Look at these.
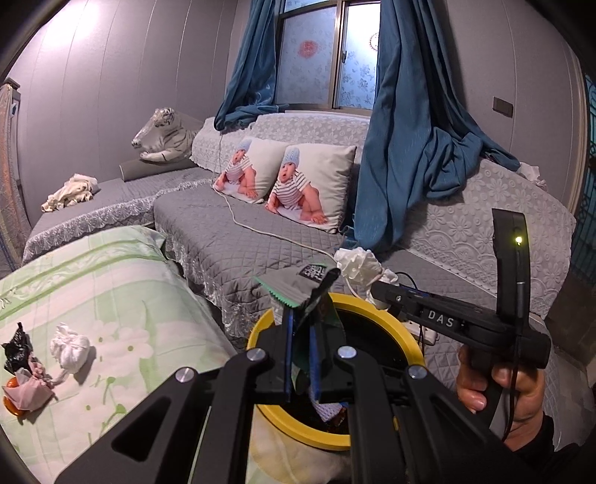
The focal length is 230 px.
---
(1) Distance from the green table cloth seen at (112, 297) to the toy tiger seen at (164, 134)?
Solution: Around 196 centimeters
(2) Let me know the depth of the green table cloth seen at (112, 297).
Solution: Around 29 centimeters
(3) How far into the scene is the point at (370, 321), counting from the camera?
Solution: Around 40 centimeters
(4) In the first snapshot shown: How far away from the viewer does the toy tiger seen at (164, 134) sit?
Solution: Around 161 centimeters
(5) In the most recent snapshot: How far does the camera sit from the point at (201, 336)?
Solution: Around 31 centimeters
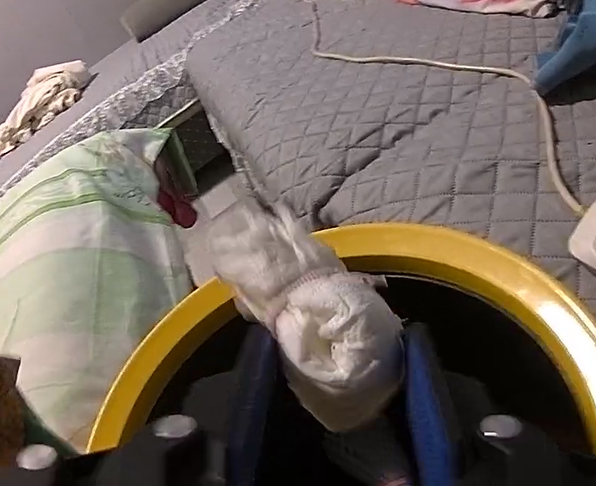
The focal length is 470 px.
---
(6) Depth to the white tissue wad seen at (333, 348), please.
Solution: Around 11 centimeters
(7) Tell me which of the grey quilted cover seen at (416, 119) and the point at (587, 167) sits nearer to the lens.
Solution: The point at (587, 167)
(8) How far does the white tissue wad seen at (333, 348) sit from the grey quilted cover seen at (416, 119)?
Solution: Around 45 centimeters
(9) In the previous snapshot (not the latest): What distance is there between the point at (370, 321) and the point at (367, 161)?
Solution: Around 69 centimeters
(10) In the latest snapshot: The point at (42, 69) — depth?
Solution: Around 171 centimeters
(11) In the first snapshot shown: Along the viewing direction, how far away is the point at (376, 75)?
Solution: Around 80 centimeters
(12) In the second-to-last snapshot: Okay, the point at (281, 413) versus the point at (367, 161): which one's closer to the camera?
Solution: The point at (281, 413)
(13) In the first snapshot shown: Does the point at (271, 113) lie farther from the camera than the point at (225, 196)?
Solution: Yes
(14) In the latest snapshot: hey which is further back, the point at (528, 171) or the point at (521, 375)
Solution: The point at (528, 171)
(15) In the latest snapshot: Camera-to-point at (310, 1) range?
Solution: Around 106 centimeters
